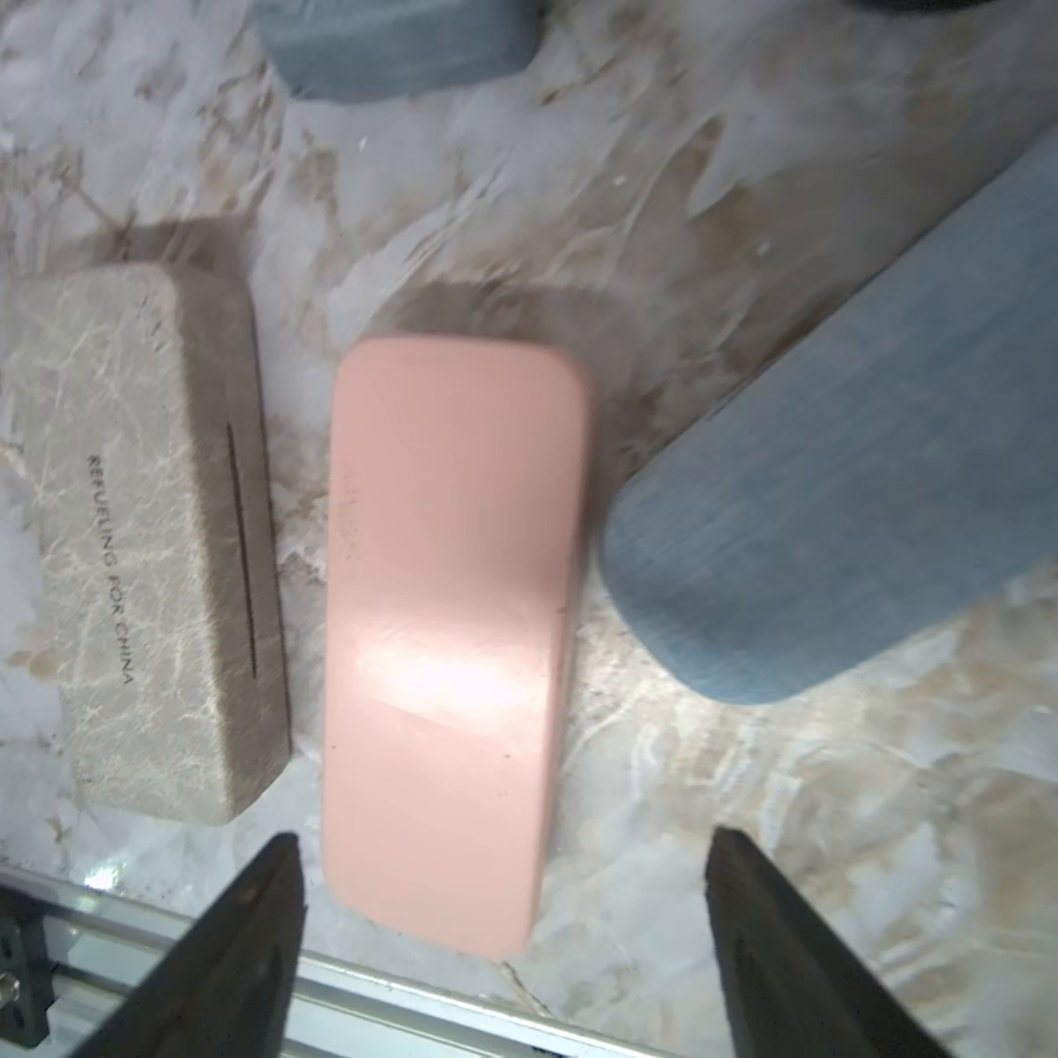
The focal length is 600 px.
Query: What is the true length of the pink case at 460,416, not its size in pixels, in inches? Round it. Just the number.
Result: 6
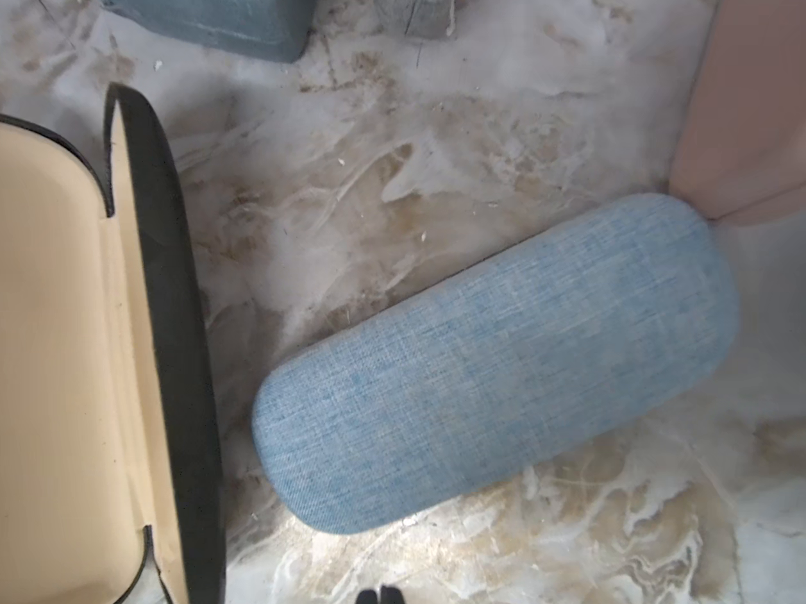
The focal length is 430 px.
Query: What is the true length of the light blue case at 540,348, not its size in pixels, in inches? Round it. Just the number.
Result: 6
